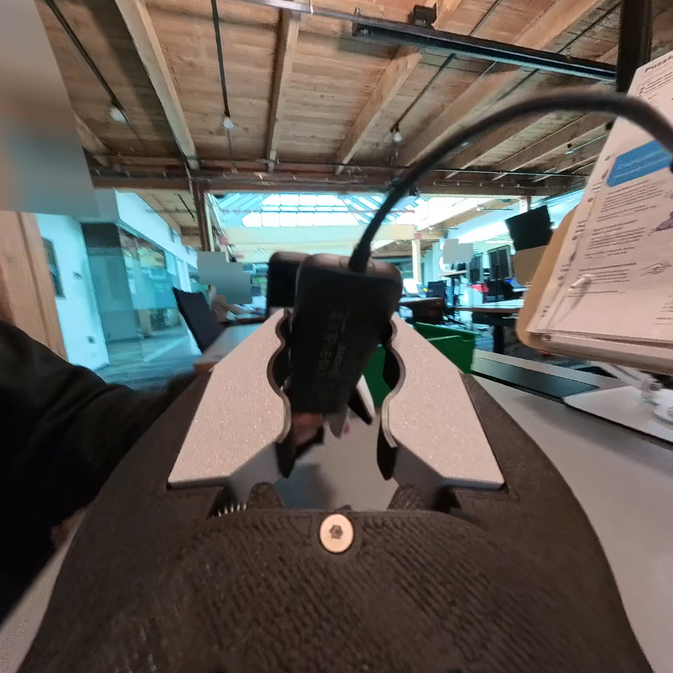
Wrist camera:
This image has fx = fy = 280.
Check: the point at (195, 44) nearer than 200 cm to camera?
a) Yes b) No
b)
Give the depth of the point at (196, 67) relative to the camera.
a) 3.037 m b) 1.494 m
a)
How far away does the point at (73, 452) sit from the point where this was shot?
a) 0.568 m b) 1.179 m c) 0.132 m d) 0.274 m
d)
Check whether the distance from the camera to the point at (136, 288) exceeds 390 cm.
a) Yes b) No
a)
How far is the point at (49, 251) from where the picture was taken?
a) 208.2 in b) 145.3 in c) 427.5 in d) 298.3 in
b)
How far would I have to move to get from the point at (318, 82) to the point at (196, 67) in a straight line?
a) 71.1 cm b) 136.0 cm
b)
